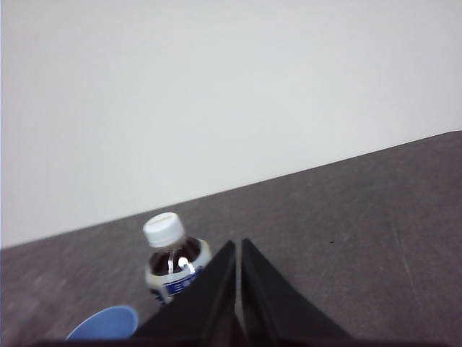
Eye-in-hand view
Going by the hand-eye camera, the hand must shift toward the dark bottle down.
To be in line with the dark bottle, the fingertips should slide five centimetres left.
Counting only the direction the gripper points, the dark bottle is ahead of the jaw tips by twelve centimetres.
